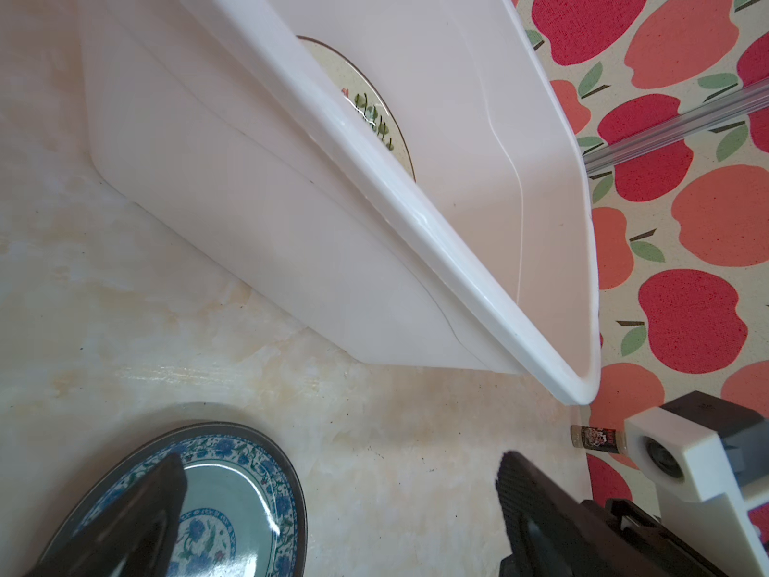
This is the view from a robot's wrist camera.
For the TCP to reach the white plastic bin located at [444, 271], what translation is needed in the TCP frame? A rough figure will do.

Right by 1 inch, up by 1 inch, forward by 2 inches.

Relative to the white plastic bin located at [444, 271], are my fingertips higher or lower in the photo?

The fingertips are lower in the photo.

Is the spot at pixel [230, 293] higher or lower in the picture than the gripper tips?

The spot at pixel [230, 293] is higher in the picture.

